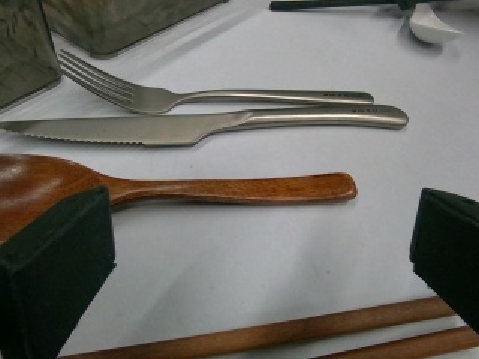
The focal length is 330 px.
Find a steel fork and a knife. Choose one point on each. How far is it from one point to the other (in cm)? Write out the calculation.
Steel fork: at (145, 100), depth ≈ 18.4 cm
Knife: at (162, 130), depth ≈ 16.9 cm
Gap in the image plane ≈ 2.3 cm
Depth gap = 18.4 - 16.9 = 1.5 cm
Straight-line distance = √(gap in the image plane² + depth gap²) = √(2.3² + 1.5²) = 2.7 cm
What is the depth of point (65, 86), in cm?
18.7
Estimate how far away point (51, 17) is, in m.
0.21
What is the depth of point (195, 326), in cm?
11.5
